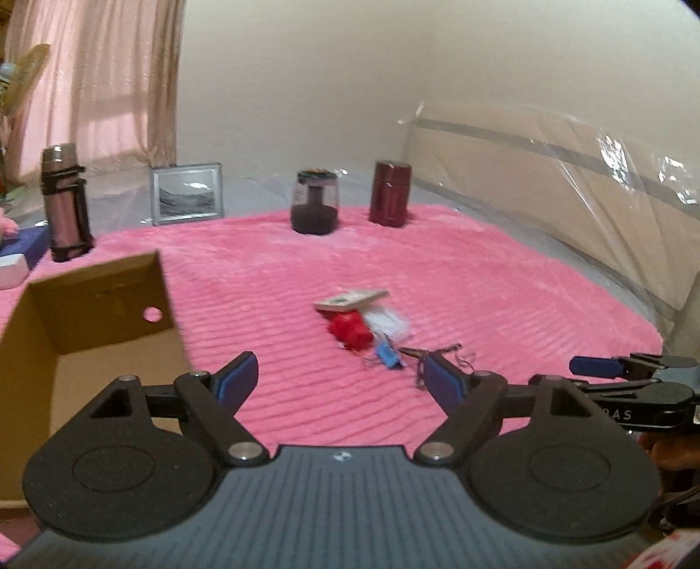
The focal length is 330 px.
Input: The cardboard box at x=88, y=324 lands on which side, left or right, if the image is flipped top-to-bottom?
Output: left
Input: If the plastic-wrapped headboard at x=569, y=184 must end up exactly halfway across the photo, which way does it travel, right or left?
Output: left
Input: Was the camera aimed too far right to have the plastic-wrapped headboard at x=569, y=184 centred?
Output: no
